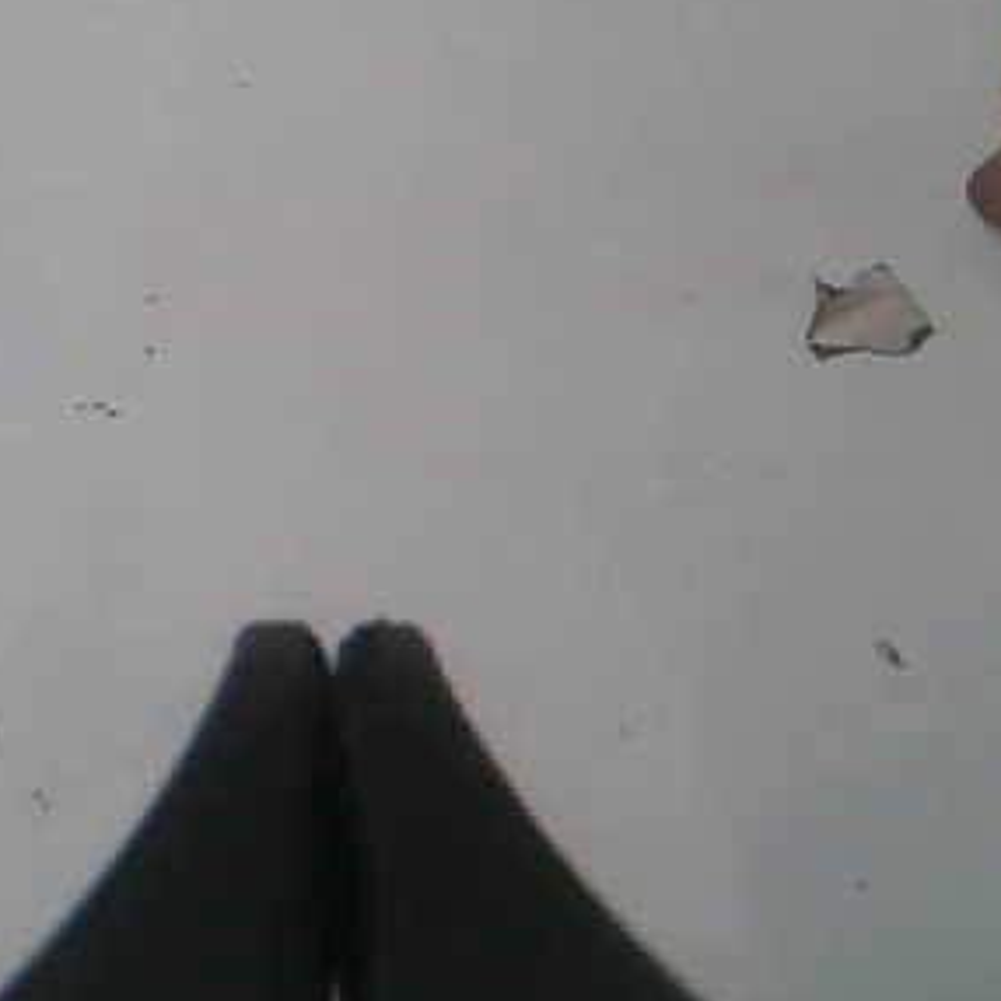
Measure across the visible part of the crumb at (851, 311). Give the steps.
Actual size ≈ 1.9 cm
Edge pixels: (812, 313), (920, 308)
Size in pixels = √((920 − 812)² + (313 − 308)²) = 108 px
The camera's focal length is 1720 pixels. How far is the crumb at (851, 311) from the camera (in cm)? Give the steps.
Distance = focal length × actual size / size in pixels = 1720 × 1.9 / 108 = 30.3 cm
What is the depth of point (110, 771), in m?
0.28
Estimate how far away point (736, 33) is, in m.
0.38
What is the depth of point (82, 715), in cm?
28.4
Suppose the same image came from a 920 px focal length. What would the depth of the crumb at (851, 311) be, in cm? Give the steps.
Distance = focal length × actual size / size in pixels = 920 × 1.9 / 108 = 16.2 cm
